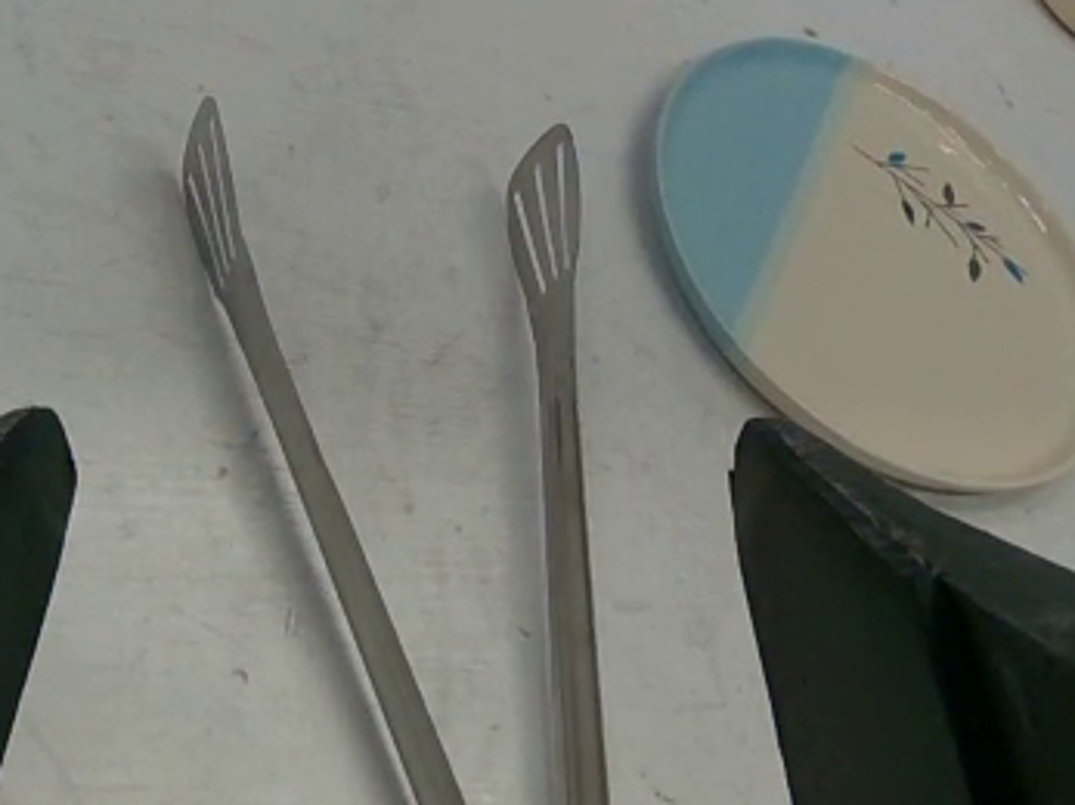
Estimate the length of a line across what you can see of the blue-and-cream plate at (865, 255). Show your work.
Real size: about 20.7 cm
Edges: (683, 75), (1070, 463)
Size in pixels = sqrt((1070 - 683)^2 + (463 - 75)^2) = 548 px
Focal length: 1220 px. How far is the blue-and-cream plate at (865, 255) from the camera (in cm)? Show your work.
Depth = focal length * real size / size in pixels = 1220 * 20.7 / 548 = 46.1 cm
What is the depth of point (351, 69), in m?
0.434
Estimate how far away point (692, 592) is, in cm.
36.7
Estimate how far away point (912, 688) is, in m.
0.092
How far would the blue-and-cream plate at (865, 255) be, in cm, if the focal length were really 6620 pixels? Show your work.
Depth = focal length * real size / size in pixels = 6620 * 20.7 / 548 = 250.1 cm
